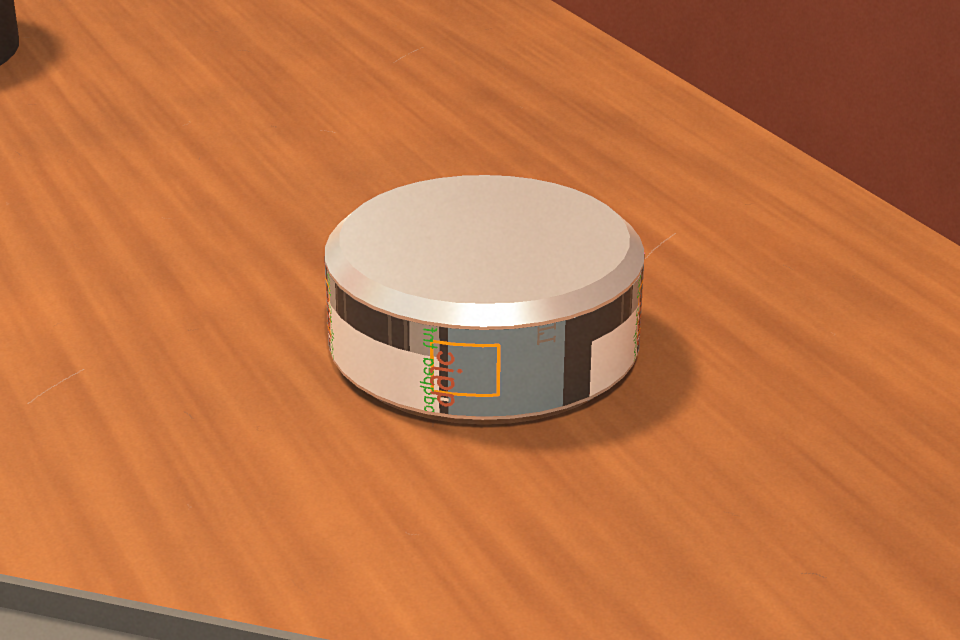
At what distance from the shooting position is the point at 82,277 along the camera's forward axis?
0.503m

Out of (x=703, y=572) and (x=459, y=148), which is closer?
(x=703, y=572)

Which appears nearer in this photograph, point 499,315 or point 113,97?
point 499,315

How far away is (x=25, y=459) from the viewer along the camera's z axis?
1.374ft

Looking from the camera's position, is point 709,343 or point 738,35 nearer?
point 709,343

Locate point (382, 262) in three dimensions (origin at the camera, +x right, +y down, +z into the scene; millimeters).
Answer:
(-25, -15, 436)

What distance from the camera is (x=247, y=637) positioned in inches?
13.66

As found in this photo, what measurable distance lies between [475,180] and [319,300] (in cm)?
5.8

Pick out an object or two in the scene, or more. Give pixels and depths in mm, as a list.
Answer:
- can (484,298): 419 mm

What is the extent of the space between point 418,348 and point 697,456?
2.92 inches

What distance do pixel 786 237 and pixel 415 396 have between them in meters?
0.156

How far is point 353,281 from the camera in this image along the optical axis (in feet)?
1.413

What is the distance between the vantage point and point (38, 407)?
44.0cm

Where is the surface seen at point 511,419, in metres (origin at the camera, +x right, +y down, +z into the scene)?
(0.008, 0.025, 0.429)

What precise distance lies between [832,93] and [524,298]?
0.634ft

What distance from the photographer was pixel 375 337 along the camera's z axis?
0.428 m

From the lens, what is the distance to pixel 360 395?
1.461 ft

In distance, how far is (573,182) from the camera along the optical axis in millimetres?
564
